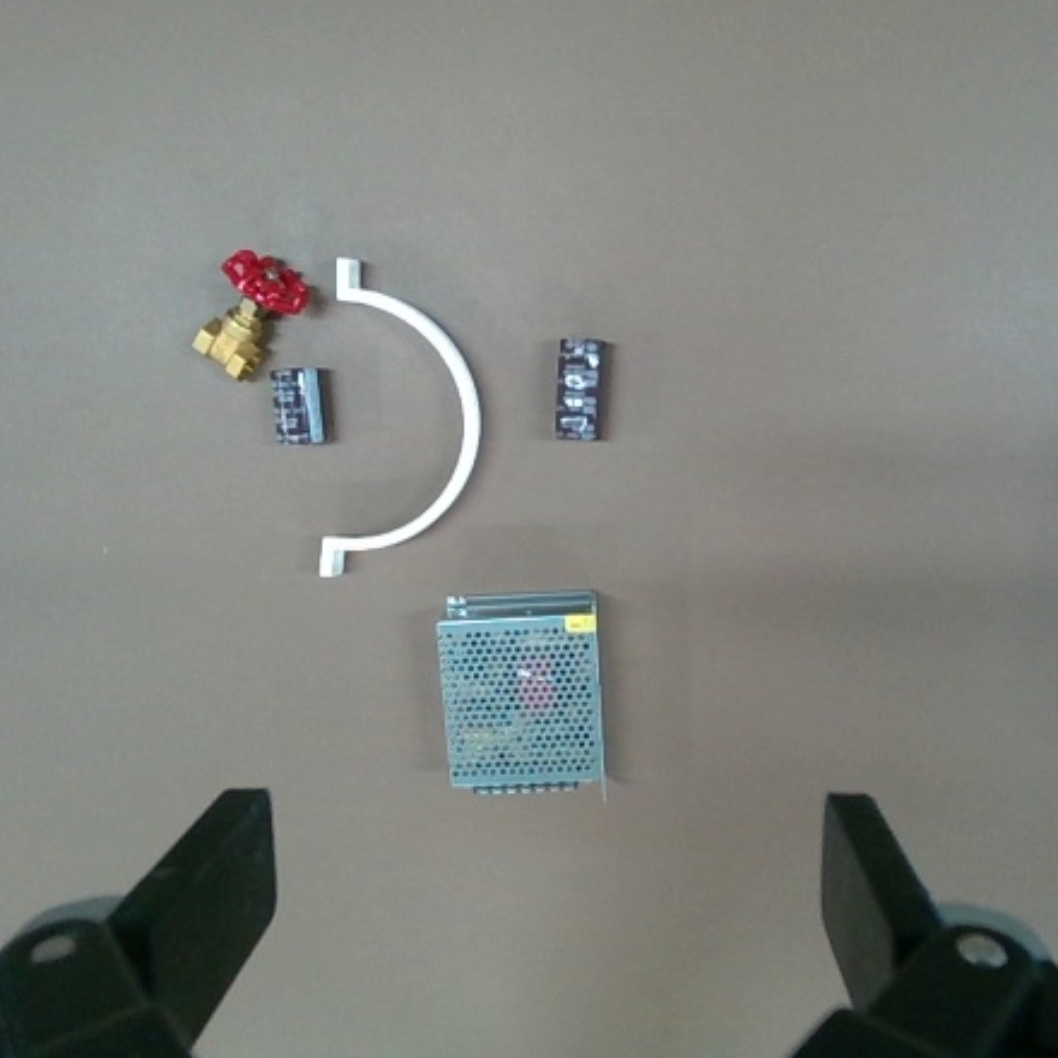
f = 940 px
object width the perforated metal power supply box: 9.8 centimetres
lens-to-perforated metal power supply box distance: 57.7 centimetres
